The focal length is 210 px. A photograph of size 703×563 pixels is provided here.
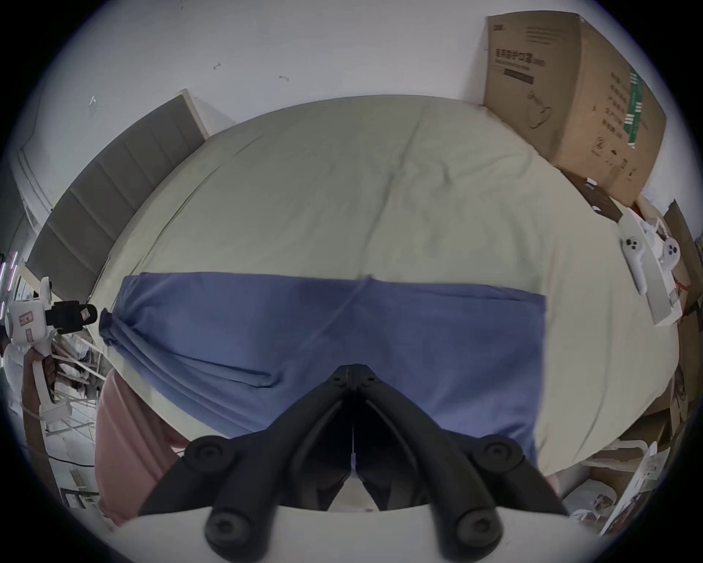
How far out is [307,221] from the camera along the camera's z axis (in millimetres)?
263

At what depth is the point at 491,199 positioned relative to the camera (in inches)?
9.76

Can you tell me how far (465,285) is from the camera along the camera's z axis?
0.187 m

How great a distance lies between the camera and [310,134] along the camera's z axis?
0.442 meters

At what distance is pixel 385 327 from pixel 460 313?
7.1cm

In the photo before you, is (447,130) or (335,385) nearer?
(335,385)

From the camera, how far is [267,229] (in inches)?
10.56

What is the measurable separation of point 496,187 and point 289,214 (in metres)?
0.327

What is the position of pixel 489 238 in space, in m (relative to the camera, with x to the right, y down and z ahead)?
(0.168, -0.052, 0.213)

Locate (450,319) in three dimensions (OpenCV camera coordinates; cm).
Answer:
(8.9, 3.4, 17.0)

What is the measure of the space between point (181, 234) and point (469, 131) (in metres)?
0.701

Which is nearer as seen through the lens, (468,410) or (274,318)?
(468,410)

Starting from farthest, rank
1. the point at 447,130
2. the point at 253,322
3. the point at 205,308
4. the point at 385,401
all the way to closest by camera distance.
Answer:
the point at 447,130 → the point at 205,308 → the point at 253,322 → the point at 385,401

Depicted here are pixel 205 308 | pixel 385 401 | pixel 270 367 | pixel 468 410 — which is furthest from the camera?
pixel 205 308

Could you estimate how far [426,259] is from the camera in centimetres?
21.0

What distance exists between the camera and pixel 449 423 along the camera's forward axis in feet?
0.410

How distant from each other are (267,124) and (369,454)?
92.4 cm

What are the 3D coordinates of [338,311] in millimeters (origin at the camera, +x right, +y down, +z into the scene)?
(-12, 26, 183)

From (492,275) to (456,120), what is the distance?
54.1 centimetres

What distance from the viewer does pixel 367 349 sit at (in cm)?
16.6

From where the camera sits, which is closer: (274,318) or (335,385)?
(335,385)

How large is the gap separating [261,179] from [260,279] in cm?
24.4

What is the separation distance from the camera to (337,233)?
0.801 feet
